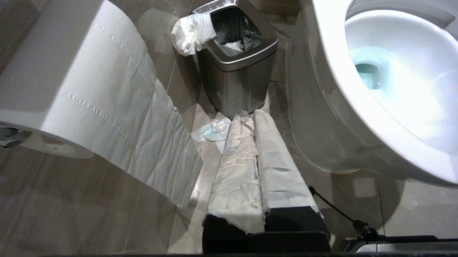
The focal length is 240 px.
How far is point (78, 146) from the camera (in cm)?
15.3
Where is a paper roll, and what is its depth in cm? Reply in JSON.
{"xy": [83, 95], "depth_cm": 14.7}
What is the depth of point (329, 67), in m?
0.393
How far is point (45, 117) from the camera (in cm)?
13.2
